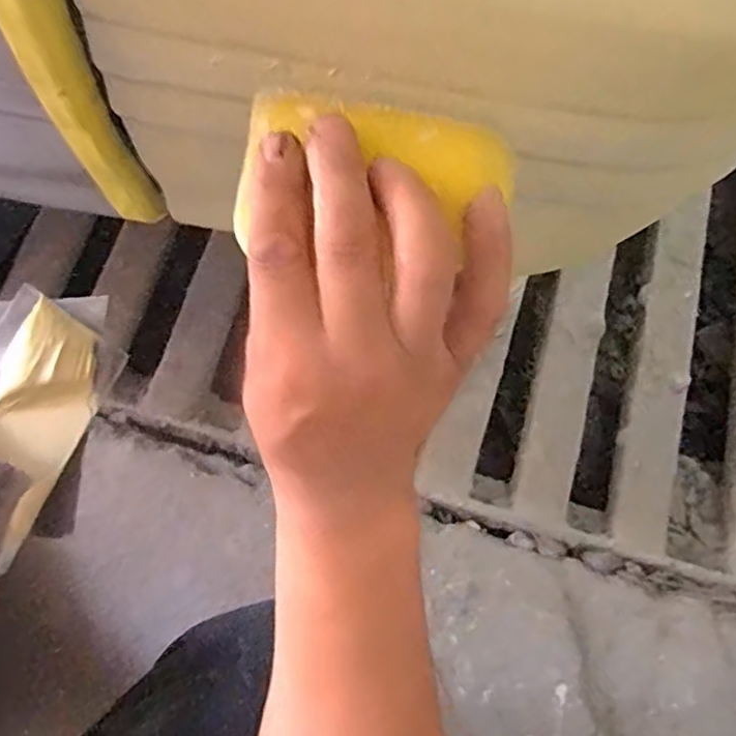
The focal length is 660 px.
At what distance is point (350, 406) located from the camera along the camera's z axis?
227 millimetres

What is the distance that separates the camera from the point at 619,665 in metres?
0.812

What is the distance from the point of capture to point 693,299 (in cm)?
96.0

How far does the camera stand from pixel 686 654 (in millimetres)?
825

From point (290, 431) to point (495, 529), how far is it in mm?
673

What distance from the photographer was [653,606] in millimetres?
832

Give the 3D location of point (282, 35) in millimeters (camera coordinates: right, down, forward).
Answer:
(-32, -123, 241)

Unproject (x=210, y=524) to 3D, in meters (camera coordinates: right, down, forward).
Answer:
(-0.189, 0.187, 0.782)

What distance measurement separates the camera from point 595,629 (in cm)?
81.5

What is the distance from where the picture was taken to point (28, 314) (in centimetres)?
35.8

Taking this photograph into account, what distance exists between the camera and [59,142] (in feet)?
1.065

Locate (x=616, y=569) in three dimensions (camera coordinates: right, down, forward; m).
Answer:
(0.311, 0.253, 0.851)

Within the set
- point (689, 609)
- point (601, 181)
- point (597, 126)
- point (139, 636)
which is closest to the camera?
point (597, 126)

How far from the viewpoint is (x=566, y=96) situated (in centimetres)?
24.0

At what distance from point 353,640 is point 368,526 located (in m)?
0.044

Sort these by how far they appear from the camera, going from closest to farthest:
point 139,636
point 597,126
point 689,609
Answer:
point 597,126
point 139,636
point 689,609

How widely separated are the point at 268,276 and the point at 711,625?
839 mm

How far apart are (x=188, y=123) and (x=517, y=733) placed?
734mm

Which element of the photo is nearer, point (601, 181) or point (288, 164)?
point (288, 164)

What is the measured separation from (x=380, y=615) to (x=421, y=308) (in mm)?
128

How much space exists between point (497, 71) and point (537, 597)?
2.355 ft

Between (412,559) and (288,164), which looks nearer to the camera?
(288,164)
